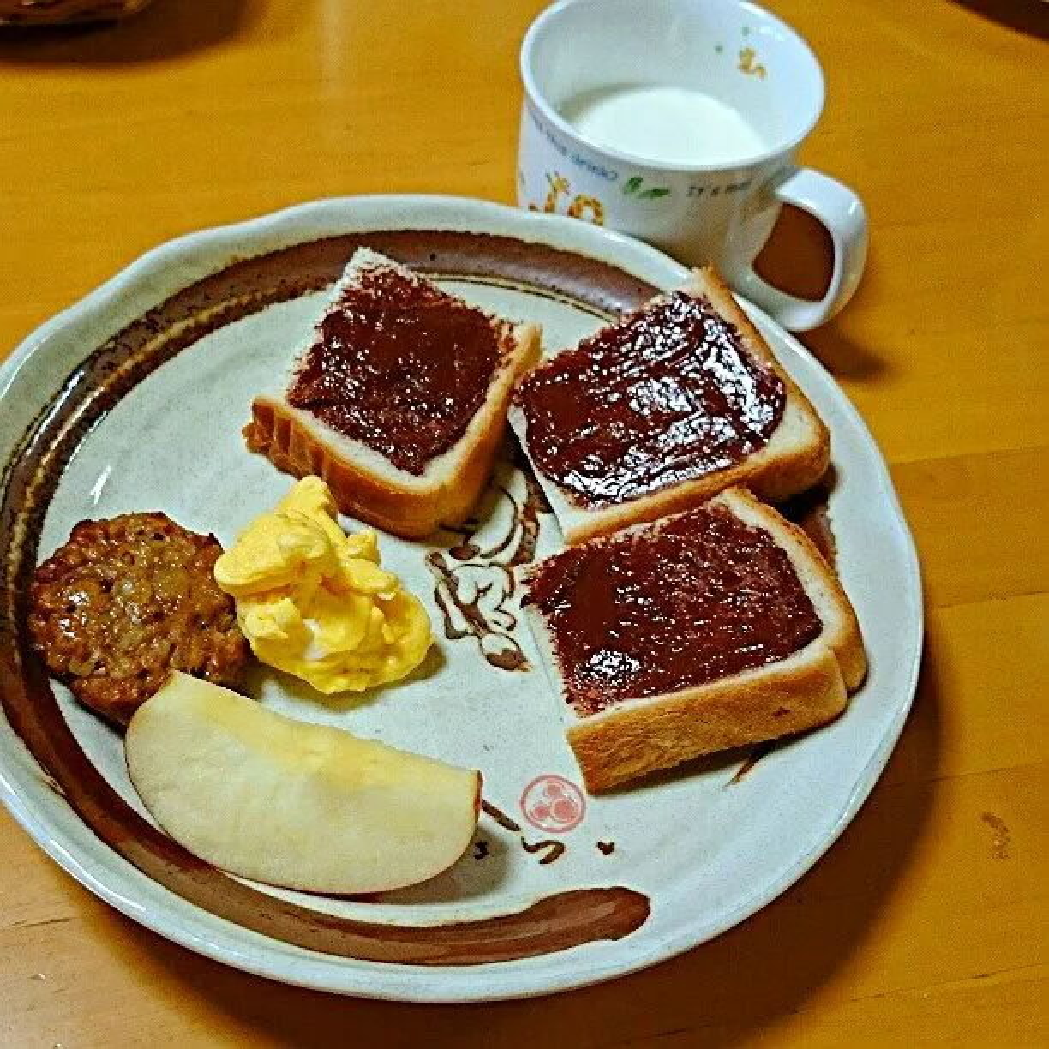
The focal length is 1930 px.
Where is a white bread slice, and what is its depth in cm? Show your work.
Location: (720, 698)
Edge pixels: (576, 756), (851, 605)
Size in the image = sqrt((851 - 576)^2 + (756 - 605)^2) = 314 px
Actual size: about 7.0 cm
Depth = focal length * actual size / size in the image = 1930 * 7.0 / 314 = 43.0 cm
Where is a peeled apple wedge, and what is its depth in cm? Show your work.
Location: (295, 796)
Edge pixels: (124, 744), (467, 844)
Size in the image = sqrt((467 - 124)^2 + (844 - 744)^2) = 357 px
Actual size: about 7.5 cm
Depth = focal length * actual size / size in the image = 1930 * 7.5 / 357 = 40.5 cm
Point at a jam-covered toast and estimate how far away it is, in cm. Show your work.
Location: (691, 636)
Edge pixels: (547, 667), (849, 605)
Size in the image = sqrt((849 - 547)^2 + (667 - 605)^2) = 308 px
Actual size: about 7.0 cm
Depth = focal length * actual size / size in the image = 1930 * 7.0 / 308 = 43.9 cm
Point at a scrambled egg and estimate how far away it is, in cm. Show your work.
Location: (321, 597)
Edge pixels: (251, 525), (400, 677)
Size in the image = sqrt((400 - 251)^2 + (677 - 525)^2) = 213 px
Actual size: about 4.8 cm
Depth = focal length * actual size / size in the image = 1930 * 4.8 / 213 = 43.5 cm
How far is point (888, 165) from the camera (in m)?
0.590
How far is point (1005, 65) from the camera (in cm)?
62.3
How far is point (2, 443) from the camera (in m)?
0.450
